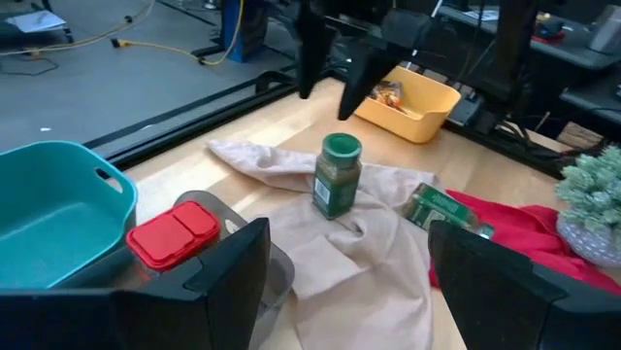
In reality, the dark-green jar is 0.053m wide.
